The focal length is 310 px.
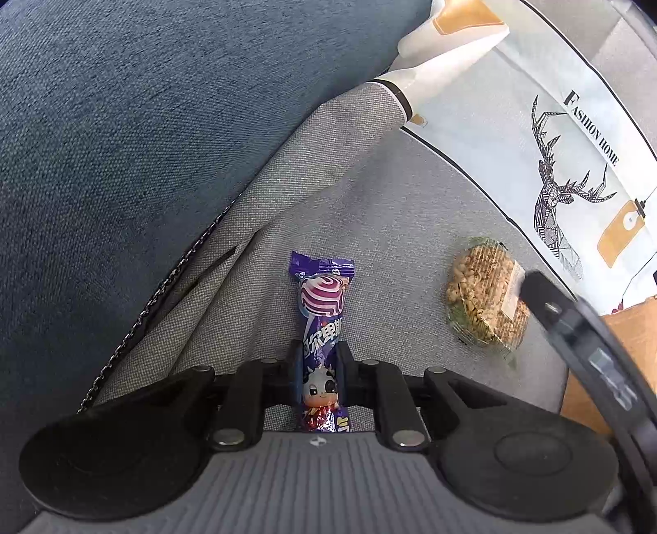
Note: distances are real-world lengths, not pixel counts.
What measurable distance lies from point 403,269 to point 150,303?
16.2 cm

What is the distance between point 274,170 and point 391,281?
0.108m

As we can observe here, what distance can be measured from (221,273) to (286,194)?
0.171 ft

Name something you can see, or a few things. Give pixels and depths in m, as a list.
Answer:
- grey sofa cover (370,197): 0.225 m

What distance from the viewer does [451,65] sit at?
14.4 cm

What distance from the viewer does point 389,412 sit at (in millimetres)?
71

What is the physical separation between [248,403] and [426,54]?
23.5 cm

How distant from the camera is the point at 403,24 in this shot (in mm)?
162

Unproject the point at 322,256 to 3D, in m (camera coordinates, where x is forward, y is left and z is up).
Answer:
(0.194, -0.001, 0.011)

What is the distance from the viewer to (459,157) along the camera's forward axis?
0.279 m

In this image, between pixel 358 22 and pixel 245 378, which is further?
pixel 358 22

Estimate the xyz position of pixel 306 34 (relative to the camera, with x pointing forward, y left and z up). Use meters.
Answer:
(0.097, 0.006, 0.099)

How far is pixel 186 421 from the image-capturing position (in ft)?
0.212

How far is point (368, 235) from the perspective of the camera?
0.697ft

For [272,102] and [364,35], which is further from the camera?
[364,35]

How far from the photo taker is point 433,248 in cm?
22.7

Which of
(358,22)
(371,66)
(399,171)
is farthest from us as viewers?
(399,171)

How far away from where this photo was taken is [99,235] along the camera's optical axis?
6.3cm
